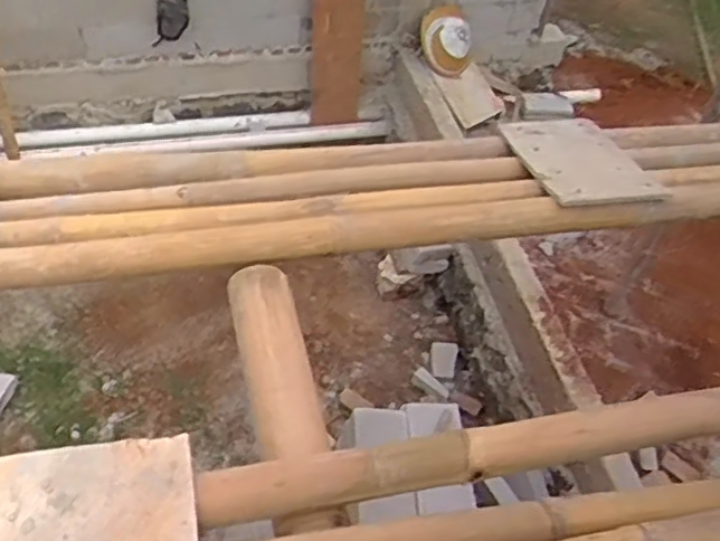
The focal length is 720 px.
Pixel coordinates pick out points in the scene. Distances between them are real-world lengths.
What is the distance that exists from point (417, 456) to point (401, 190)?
0.49m

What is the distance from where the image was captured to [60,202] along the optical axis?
1062 millimetres

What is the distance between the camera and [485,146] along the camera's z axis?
1251 mm

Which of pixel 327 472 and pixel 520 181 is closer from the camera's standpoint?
pixel 327 472

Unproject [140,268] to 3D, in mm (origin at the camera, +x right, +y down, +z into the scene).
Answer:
(-289, -2, 952)

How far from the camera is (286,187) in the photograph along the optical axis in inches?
42.47

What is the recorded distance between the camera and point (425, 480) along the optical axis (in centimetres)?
74.7

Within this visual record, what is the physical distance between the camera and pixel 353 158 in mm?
1215

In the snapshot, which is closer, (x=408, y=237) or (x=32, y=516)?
(x=32, y=516)

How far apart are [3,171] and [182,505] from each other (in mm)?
654

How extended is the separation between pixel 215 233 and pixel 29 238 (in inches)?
9.90

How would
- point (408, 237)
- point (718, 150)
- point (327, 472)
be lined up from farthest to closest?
point (718, 150), point (408, 237), point (327, 472)

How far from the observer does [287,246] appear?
100.6cm

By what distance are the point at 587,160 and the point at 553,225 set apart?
15.2 cm

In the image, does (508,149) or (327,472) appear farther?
(508,149)

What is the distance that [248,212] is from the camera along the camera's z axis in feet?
3.42

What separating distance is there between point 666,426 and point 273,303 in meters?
0.49

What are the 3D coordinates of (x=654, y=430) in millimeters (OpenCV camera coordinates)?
(335, 182, 824)

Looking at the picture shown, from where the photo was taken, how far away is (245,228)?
3.209 ft

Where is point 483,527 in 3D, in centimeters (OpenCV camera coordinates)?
(12.3, 25.6, 72.2)

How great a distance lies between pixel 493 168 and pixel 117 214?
595 mm

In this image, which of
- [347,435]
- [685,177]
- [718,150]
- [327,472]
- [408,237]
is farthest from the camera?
[347,435]

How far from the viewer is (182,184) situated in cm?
109.9
